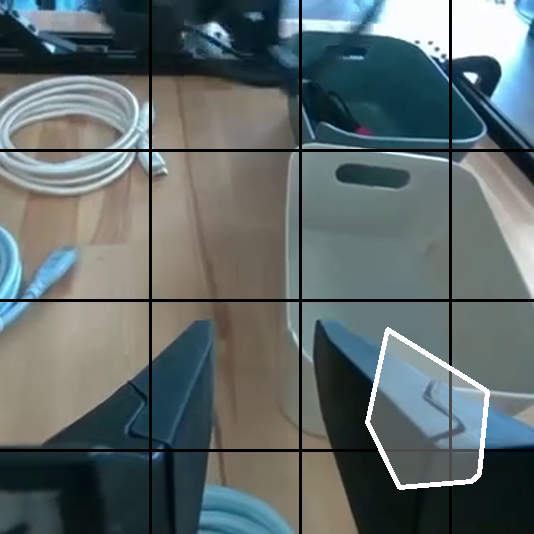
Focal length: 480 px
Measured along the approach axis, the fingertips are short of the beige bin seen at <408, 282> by 0.257 m.
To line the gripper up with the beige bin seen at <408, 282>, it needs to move 0.131 m right.
